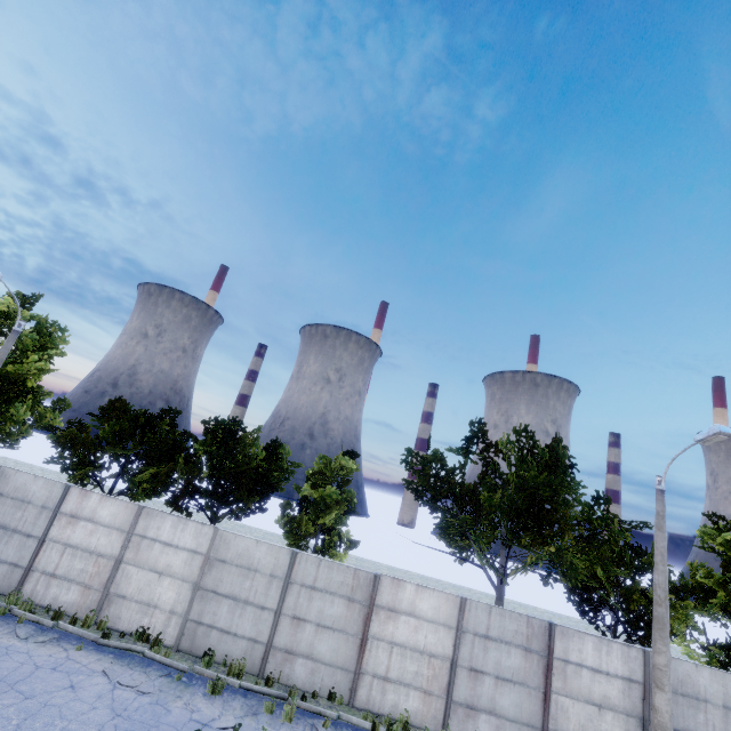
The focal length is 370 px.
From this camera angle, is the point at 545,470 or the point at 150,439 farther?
the point at 150,439

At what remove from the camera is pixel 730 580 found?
562 inches

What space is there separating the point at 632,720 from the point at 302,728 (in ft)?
32.4

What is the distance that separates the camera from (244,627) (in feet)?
38.9

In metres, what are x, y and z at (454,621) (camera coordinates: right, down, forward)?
(2.88, 8.33, 11.88)

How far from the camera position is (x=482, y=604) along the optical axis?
1203cm

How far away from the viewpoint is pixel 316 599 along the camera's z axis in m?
12.0

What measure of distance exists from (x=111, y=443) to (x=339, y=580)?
12375mm

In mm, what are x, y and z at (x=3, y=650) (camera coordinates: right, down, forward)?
(-9535, 7517, 9641)

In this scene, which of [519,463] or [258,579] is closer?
[258,579]

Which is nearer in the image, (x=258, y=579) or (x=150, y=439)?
(x=258, y=579)

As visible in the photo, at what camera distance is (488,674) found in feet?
37.5

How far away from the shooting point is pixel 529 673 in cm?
1143

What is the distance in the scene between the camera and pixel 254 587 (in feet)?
39.9

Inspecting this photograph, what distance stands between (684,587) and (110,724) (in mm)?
20070

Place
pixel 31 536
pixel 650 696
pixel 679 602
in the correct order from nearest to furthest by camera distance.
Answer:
pixel 650 696, pixel 31 536, pixel 679 602

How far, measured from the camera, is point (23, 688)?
856 cm

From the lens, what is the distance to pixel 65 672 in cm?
945

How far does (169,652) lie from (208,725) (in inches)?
138

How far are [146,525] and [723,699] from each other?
19283 millimetres

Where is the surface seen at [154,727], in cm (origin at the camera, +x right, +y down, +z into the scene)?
(-487, 835, 845)

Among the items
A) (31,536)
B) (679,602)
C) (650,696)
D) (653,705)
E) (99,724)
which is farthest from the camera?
(679,602)

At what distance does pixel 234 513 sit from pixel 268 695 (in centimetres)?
759
